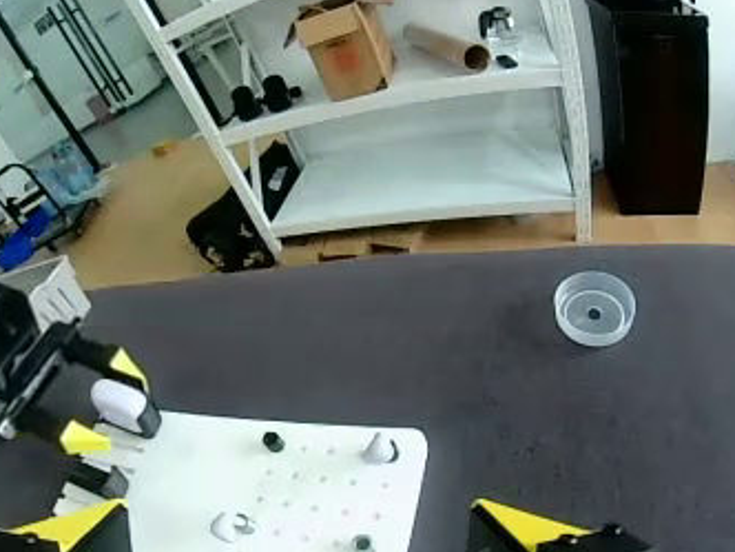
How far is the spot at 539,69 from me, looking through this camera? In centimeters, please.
About 112.8 cm.
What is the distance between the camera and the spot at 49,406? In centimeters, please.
About 41.5 cm.
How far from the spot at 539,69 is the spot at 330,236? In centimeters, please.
I'd say 98.6 cm.
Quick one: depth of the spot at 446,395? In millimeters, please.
I'd say 302 mm.
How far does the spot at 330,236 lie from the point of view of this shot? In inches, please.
70.2 in.
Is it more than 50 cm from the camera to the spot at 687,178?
yes
